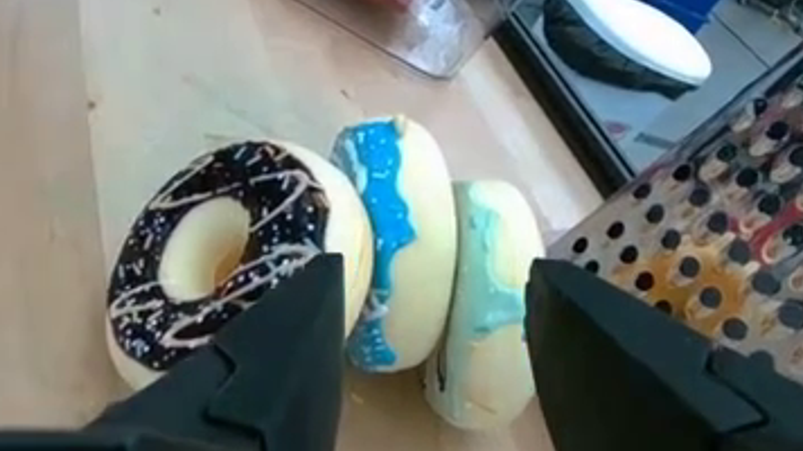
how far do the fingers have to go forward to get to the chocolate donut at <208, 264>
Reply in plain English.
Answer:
The axial distance from the jaws to the chocolate donut at <208, 264> is 83 mm.
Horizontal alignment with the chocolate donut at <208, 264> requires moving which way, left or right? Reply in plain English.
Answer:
In the photo, the chocolate donut at <208, 264> is found to the left of the gripper.
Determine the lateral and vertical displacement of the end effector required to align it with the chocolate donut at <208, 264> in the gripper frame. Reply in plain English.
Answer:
To line the gripper up with the chocolate donut at <208, 264> in its own frame, it should move 54 mm to the left and 43 mm down.
